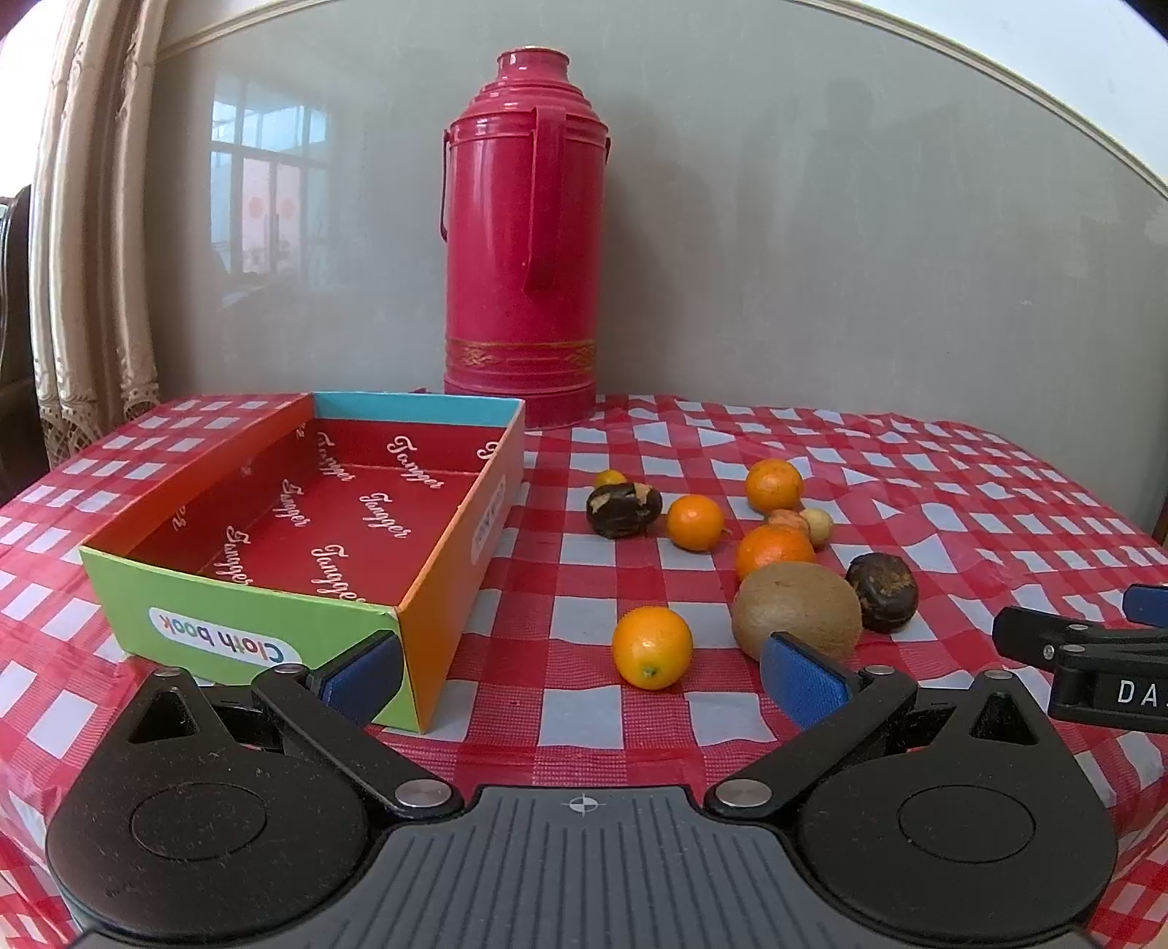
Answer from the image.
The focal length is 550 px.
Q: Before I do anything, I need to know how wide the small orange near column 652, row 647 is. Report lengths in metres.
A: For the small orange near column 652, row 647, the width is 0.03 metres.
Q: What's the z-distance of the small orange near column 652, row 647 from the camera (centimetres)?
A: In camera coordinates, the small orange near column 652, row 647 has a depth of 20 centimetres.
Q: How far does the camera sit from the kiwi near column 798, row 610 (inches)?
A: In this image, the depth of the kiwi near column 798, row 610 is roughly 8 inches.
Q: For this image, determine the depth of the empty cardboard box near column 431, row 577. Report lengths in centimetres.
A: The distance from the camera to the empty cardboard box near column 431, row 577 is 18 centimetres.
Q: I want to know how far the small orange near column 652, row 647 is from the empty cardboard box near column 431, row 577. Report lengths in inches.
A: A straight line from the small orange near column 652, row 647 to the empty cardboard box near column 431, row 577 would be 3 inches long.
